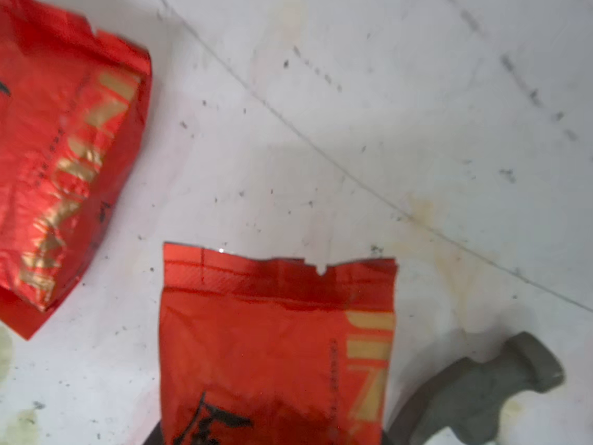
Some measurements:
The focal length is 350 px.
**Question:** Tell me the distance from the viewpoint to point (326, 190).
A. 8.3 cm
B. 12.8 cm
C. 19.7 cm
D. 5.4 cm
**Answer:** B.

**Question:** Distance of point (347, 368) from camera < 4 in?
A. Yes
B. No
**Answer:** A.

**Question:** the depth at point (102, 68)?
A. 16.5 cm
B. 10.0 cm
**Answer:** B.

